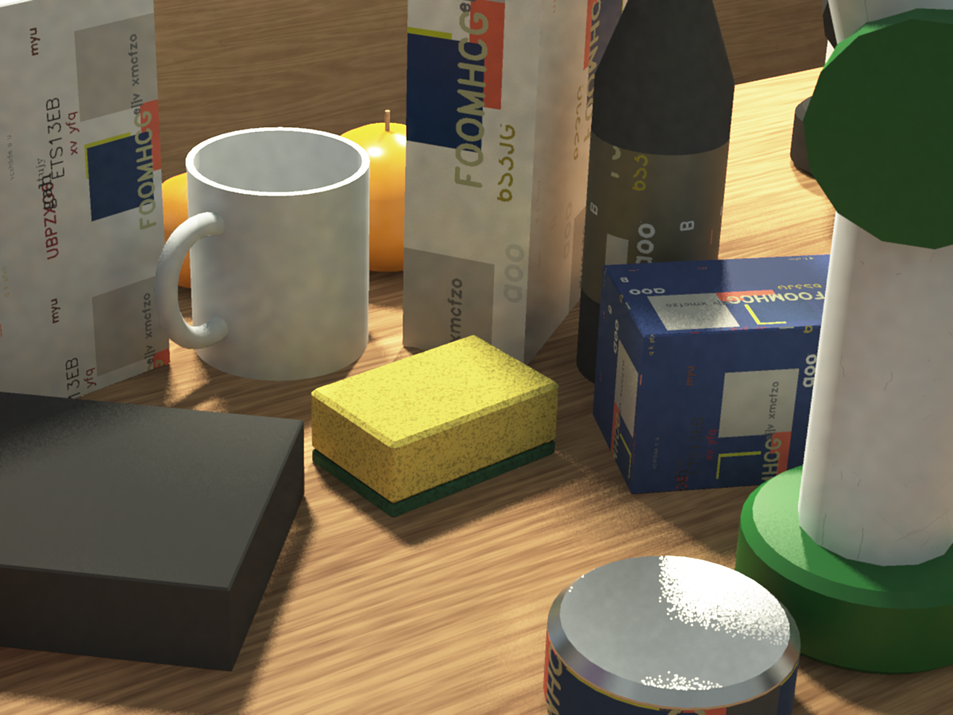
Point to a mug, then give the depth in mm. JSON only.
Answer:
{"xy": [272, 254], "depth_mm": 829}

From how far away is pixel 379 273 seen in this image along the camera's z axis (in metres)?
0.96

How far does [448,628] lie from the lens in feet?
2.28

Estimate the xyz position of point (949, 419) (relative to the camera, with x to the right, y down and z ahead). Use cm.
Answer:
(16.1, 2.1, 65.3)

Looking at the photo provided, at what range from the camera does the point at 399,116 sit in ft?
4.73

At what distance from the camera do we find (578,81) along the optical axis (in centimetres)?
86.5

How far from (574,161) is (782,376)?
17.2cm

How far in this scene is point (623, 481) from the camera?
790mm

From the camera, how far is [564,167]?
871mm

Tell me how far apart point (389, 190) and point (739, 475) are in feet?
0.78

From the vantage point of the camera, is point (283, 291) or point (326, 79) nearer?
point (283, 291)

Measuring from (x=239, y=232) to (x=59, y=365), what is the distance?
96 millimetres

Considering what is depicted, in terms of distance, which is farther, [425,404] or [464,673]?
[425,404]

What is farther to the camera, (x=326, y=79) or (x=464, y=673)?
(x=326, y=79)

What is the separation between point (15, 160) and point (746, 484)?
1.063 feet

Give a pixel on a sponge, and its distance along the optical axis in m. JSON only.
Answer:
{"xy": [433, 424], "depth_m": 0.757}

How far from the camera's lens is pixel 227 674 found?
0.67 meters

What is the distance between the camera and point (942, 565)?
26.68 inches

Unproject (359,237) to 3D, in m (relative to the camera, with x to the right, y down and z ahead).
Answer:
(-0.052, -0.053, 0.851)
